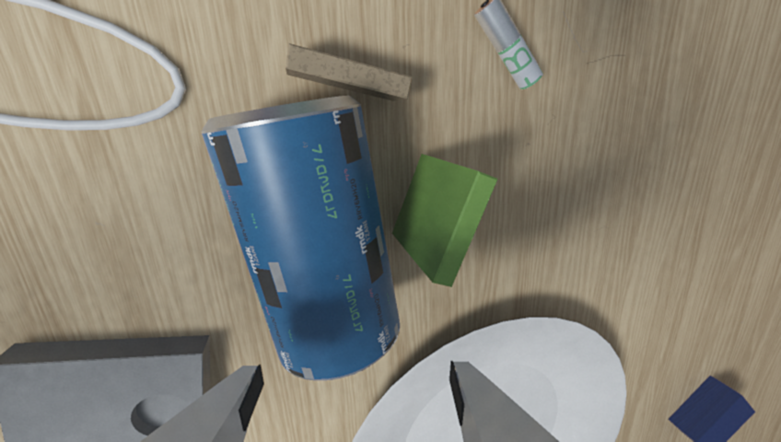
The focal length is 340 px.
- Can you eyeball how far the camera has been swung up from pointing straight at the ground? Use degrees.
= 23
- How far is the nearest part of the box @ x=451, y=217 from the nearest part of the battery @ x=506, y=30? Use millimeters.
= 64
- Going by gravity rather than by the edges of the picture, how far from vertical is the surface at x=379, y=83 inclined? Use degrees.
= 90
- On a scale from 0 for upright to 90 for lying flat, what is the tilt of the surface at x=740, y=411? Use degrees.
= 90
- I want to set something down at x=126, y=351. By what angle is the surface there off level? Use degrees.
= 90
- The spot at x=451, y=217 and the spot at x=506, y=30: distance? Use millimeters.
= 110
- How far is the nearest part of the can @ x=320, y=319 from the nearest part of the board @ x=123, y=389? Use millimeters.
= 43
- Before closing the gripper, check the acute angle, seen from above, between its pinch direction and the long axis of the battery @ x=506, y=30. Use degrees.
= 48
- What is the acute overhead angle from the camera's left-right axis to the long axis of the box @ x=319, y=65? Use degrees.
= 12
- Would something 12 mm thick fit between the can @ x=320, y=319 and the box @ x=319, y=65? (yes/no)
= No
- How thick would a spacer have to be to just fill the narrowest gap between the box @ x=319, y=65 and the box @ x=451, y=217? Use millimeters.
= 34
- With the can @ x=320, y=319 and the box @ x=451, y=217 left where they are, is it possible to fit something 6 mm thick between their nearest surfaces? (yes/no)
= Yes
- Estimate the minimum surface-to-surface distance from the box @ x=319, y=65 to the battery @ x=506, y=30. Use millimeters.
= 54
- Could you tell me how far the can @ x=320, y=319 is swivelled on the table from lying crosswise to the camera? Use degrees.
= 80
